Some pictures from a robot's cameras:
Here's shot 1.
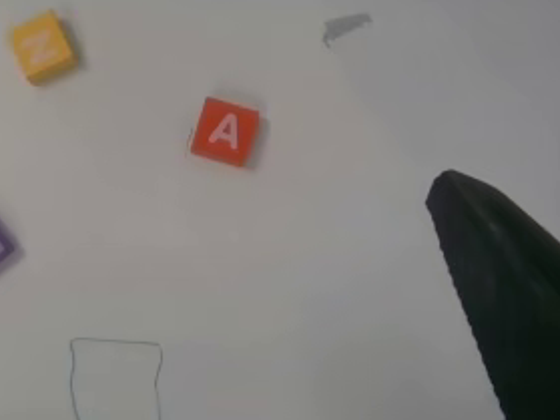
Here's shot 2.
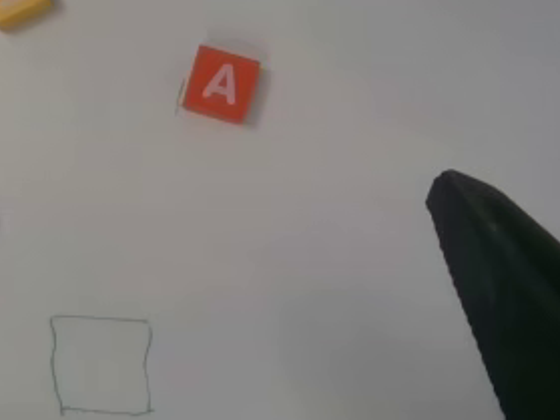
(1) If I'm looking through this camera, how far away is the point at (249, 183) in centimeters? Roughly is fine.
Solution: I'd say 33 centimetres.
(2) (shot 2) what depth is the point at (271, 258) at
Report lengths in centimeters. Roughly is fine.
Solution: Close to 33 centimetres.
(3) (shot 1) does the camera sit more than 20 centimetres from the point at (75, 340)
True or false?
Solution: True.
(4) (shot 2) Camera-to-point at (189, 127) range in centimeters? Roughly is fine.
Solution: Roughly 32 centimetres from the viewpoint.
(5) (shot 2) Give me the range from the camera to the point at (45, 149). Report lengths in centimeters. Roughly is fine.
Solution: Looks like 31 centimetres.
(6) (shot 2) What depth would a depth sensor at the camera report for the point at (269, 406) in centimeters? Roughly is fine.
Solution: Roughly 33 centimetres from the viewpoint.
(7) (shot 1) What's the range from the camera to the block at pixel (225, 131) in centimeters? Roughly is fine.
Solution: 35 centimetres, roughly.
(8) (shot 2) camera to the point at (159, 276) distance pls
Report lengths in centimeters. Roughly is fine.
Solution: I'd estimate 32 centimetres.
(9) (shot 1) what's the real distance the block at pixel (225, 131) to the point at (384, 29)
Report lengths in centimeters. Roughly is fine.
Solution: My estimate is 11 centimetres.
